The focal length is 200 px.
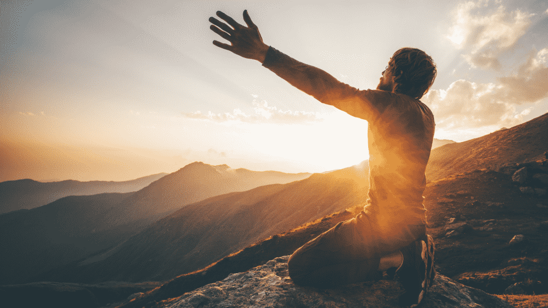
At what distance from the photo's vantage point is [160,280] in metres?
39.9

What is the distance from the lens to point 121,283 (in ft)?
116

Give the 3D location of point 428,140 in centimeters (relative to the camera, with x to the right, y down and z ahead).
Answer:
(155, -13, 203)

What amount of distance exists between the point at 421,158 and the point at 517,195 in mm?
15920

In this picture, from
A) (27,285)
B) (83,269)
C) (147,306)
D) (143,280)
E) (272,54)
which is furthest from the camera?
(83,269)

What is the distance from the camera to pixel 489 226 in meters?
9.71

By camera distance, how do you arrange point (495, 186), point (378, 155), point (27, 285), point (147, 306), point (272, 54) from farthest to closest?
point (27, 285) → point (495, 186) → point (147, 306) → point (378, 155) → point (272, 54)

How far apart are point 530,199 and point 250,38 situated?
1751 cm

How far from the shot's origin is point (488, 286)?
254 inches

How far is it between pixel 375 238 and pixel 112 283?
2014 inches

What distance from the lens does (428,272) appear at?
92.0 inches

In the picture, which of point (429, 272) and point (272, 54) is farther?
point (429, 272)

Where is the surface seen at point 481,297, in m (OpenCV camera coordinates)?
(2.99, 2.06, 2.91)

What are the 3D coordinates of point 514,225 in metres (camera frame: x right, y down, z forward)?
(11.23, 3.37, 9.45)

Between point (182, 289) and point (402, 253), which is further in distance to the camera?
point (182, 289)

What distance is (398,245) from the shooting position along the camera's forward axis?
6.64 ft

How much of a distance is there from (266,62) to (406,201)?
6.21 ft

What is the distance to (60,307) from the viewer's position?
76.3 feet

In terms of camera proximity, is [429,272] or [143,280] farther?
[143,280]

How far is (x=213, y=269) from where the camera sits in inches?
597

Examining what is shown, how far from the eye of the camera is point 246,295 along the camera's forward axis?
2533 mm

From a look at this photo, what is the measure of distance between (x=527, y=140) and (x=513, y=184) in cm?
2943

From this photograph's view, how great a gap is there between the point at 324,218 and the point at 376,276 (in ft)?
43.3
